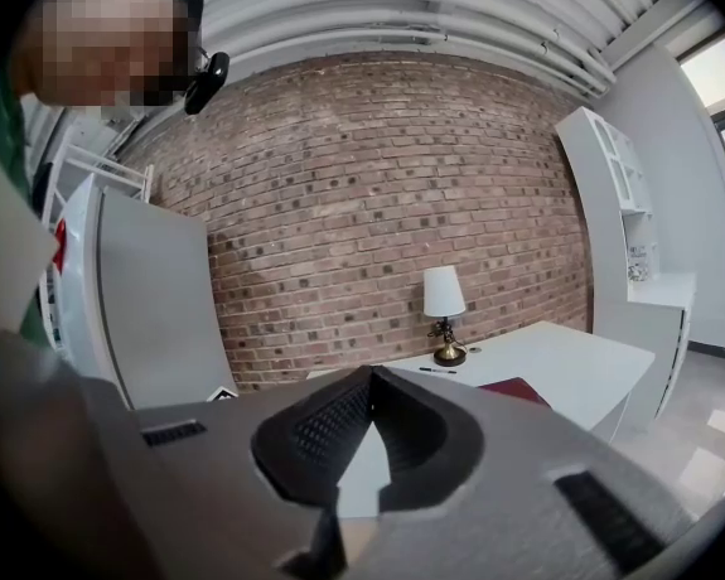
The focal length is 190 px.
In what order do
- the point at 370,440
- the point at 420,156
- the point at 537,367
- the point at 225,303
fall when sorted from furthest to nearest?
the point at 225,303 > the point at 420,156 > the point at 537,367 > the point at 370,440

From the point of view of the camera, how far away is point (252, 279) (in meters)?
0.807

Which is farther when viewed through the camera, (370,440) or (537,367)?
(537,367)

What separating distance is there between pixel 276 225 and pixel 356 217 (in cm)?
35.9

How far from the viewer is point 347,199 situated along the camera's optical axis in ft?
2.517

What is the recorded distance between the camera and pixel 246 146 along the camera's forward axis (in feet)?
2.440

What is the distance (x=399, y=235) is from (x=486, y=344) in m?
0.628

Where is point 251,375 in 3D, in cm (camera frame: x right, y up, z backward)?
(-55.4, -43.2, -85.1)

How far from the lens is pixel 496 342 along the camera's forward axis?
29.12 inches

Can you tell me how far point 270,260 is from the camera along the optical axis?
79.8 cm

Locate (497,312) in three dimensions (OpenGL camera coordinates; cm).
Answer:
(65.0, -11.8, -79.9)

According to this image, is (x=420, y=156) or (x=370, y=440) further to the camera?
(x=420, y=156)

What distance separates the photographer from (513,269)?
0.778m

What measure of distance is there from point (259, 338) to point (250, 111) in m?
1.238

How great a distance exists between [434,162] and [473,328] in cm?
81.1

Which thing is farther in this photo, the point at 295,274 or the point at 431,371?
the point at 295,274

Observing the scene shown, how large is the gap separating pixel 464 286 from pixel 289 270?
78.6cm

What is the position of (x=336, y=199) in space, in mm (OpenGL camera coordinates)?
(-118, 391, -768)

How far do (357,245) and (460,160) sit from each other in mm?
665

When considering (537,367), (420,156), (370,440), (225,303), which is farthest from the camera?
(225,303)

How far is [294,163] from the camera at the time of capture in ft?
2.466

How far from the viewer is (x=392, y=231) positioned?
778 millimetres

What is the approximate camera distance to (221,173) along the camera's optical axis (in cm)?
75.9
